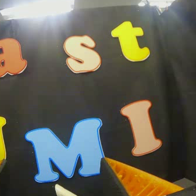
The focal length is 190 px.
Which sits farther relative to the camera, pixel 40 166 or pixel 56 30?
pixel 56 30

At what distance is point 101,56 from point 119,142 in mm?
477

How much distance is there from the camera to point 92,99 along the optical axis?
0.866 metres

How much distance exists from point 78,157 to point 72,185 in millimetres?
153

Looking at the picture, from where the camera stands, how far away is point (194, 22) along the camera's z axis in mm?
738

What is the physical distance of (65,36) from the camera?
3.015ft

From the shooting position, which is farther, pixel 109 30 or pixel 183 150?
pixel 109 30

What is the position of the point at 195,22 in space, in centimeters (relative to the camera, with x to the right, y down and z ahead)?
(47.2, -37.0, 73.6)

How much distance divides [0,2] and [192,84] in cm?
264.0

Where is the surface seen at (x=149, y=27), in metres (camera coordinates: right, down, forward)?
(0.310, -0.436, 0.984)

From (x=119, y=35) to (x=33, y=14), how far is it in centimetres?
51.8

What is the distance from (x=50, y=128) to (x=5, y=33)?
63.2cm

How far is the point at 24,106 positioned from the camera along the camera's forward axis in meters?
0.821

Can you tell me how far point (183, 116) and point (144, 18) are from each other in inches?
25.34

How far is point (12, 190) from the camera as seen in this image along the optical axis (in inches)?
28.54

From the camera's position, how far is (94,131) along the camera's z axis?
0.835 m

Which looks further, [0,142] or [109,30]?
[109,30]

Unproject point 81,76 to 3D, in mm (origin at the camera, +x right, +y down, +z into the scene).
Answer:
(-77, -115, 882)

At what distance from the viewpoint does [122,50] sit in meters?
0.935

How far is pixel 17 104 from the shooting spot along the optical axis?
0.818 metres

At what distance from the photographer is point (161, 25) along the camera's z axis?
0.959 metres
